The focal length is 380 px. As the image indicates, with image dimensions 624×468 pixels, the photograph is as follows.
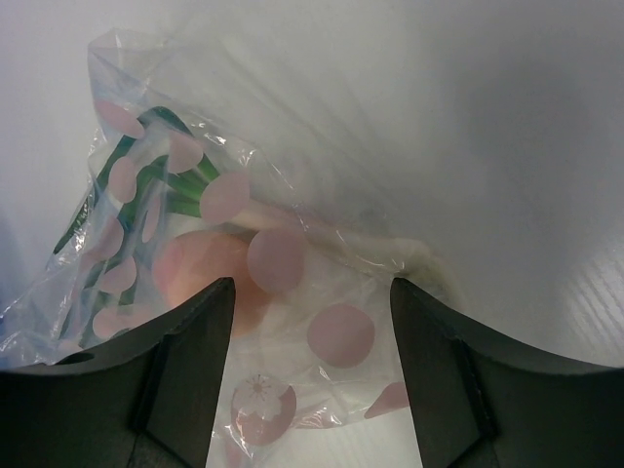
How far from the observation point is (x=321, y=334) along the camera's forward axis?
0.156m

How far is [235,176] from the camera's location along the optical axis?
0.178 m

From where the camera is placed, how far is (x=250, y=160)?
0.177 meters

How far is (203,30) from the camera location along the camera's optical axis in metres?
0.190

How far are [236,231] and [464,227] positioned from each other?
94 mm

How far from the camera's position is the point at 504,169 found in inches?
5.15

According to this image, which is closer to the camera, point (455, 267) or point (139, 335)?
point (139, 335)

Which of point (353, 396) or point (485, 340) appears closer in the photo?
point (485, 340)

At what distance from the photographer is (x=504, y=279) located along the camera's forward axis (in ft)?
0.444

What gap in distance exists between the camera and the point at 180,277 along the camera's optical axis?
16.8cm

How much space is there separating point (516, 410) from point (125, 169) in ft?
0.738

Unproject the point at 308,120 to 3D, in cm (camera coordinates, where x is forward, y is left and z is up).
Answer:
(16.6, 0.3, 5.1)

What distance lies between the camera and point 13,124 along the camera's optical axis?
302mm

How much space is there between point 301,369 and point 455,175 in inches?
3.93

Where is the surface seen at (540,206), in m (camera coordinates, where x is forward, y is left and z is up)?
(0.127, -0.075, 0.011)

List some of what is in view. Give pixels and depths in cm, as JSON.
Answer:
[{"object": "pinkish egg-like ball", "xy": [200, 274], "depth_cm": 16.5}]

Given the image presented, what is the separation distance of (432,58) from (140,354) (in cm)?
13.3
